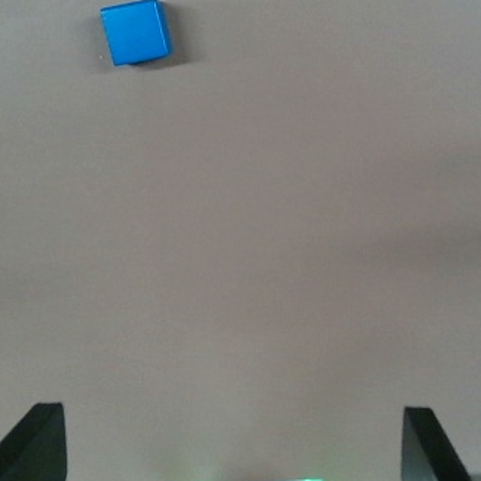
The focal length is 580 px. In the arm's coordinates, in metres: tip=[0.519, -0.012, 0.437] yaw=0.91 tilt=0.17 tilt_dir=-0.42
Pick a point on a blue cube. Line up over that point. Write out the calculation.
Blue cube: at (137, 30)
Where the gripper would land: (245, 151)
Offset right in the image ≈ -0.091 m
Offset up in the image ≈ 0.118 m
Image right, in the arm's axes = (cos(yaw), sin(yaw)) = (cos(0.91), sin(0.91)) = (0.614, 0.790)
Image up, in the arm's axes = (-sin(yaw), cos(yaw)) = (-0.790, 0.614)
Move = offset right * image right + offset up * image up = -0.091 * (0.614, 0.790) + 0.118 * (-0.790, 0.614) = (-0.149, 0.001) m
Target = tip + move = (0.519, -0.012) + (-0.149, 0.001) = (0.370, -0.011) m
Length of the move = sqrt((-0.149)^2 + 0.001^2) = 0.149 m
Already lined up (within 0.02 m)? 0.149 >= 0.02, so no
